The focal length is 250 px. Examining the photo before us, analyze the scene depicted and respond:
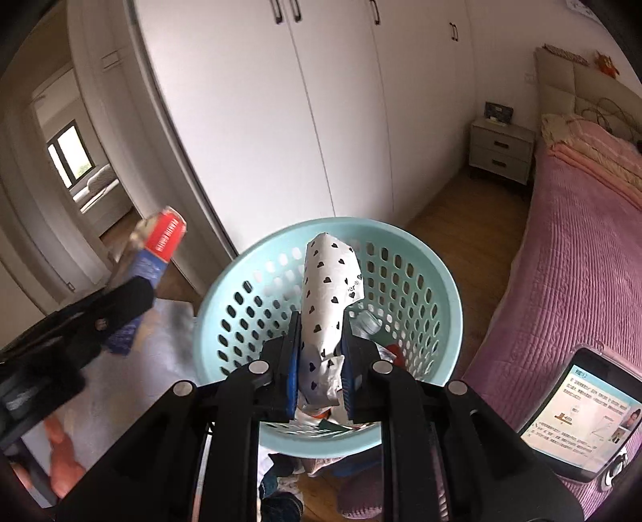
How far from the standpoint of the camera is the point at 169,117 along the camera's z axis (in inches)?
13.90

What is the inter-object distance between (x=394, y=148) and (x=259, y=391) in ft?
3.369

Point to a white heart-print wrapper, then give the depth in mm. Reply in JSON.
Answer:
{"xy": [329, 297], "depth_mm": 105}

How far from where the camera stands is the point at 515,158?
1151 millimetres

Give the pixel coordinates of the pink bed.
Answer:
[570,281]

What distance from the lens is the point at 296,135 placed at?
0.581 metres

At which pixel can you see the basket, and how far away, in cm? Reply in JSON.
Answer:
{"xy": [225, 297], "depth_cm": 27.1}

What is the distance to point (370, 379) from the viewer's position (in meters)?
0.072

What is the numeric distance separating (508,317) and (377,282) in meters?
0.305

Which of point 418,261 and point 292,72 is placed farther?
point 292,72

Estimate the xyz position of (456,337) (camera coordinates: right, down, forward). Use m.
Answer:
(0.108, 0.061, 0.169)

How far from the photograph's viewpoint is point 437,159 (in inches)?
47.64

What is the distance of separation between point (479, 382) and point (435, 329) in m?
0.230

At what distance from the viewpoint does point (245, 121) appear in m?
0.466

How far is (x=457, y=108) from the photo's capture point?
3.784ft

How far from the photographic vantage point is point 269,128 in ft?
1.694

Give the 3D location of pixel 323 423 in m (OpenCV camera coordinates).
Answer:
(0.003, 0.195, 0.251)

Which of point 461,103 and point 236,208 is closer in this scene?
point 236,208

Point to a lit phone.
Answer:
[582,414]

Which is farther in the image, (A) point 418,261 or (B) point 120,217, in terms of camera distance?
(B) point 120,217

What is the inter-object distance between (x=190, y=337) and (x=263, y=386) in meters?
0.291
